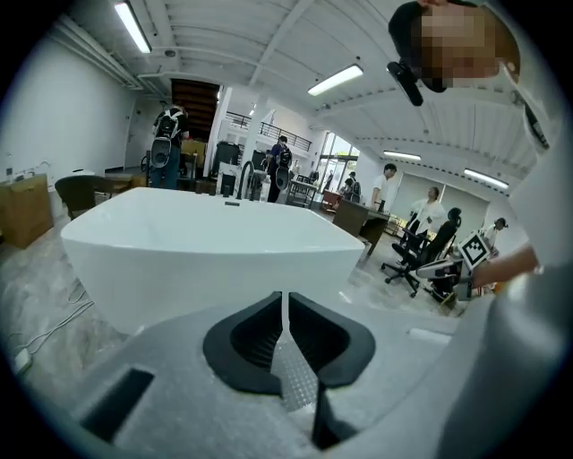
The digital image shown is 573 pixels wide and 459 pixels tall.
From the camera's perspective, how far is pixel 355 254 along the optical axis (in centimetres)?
70.9

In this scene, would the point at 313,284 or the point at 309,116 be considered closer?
the point at 313,284

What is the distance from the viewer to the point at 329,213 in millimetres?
4156

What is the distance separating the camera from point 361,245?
0.74 meters

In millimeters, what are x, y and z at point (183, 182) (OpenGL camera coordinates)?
(-2227, 966, -2473)

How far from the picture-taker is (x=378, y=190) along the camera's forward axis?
1831mm

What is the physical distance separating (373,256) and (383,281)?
71.5 cm

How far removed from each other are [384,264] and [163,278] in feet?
7.76

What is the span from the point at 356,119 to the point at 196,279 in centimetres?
421.4

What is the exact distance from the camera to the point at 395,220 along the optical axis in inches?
163.65

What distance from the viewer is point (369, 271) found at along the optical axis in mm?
1614

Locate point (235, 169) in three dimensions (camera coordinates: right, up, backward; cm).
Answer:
(-98.7, 112.4, -247.7)

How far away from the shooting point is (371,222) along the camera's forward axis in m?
2.02

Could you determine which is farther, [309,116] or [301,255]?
[309,116]

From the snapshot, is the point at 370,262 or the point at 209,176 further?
the point at 209,176

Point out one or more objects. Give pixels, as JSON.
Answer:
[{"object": "tub wall", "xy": [207, 243]}]

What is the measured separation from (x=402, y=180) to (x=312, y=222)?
17.089 feet

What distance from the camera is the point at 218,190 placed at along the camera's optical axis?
98.31 inches
